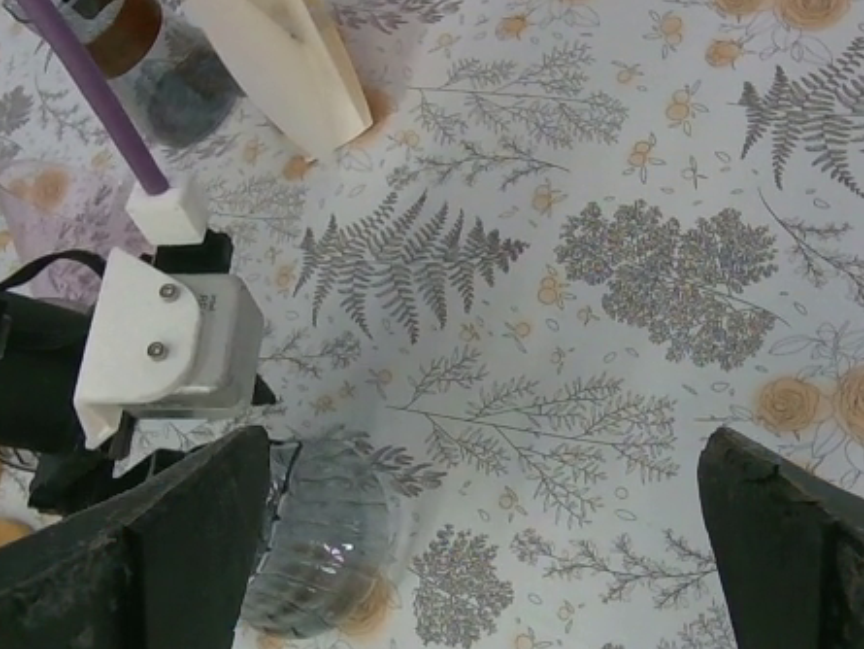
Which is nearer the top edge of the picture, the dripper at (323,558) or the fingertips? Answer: the fingertips
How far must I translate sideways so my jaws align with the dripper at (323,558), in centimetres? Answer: left by 9.2 cm
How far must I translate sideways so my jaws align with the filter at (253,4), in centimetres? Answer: left by 13.5 cm
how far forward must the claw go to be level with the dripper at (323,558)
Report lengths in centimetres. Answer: 10.4 cm
